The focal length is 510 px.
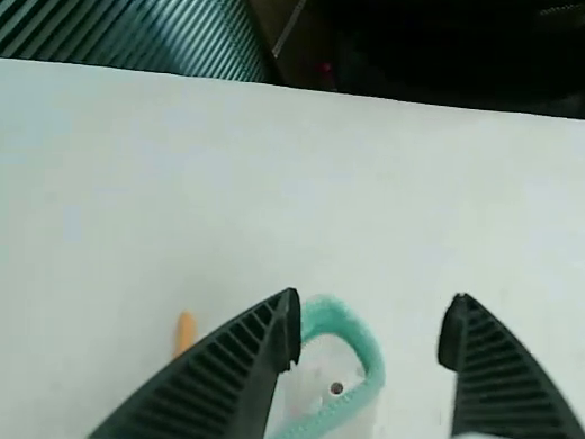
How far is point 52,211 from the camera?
0.446 metres

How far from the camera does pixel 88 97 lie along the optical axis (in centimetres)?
50.7

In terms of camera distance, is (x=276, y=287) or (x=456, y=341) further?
(x=276, y=287)

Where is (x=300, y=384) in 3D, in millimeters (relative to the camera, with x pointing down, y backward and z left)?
(106, -329, -5)

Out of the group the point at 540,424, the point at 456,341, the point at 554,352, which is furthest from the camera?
the point at 554,352

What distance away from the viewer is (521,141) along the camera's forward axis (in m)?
0.386

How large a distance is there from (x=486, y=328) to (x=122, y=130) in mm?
432

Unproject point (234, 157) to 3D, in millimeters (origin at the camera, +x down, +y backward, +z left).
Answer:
(-53, -437, 49)

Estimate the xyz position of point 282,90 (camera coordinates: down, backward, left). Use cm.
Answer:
(-11.6, -46.1, 0.9)

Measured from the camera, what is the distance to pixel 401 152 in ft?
1.326

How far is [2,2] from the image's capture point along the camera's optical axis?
0.667 metres

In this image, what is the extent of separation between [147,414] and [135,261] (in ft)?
1.072

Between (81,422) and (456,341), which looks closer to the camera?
(456,341)

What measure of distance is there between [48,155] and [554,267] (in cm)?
43.2

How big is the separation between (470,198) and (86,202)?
31.6 centimetres

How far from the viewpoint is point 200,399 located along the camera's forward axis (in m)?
0.096

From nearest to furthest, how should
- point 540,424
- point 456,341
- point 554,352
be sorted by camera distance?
point 540,424 < point 456,341 < point 554,352

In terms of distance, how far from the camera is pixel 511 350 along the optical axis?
0.102m

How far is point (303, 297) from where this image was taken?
0.363 meters

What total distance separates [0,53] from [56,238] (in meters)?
0.374

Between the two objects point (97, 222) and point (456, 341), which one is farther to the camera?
point (97, 222)

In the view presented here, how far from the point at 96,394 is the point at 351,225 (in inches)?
8.42

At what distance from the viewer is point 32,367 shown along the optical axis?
1.230ft
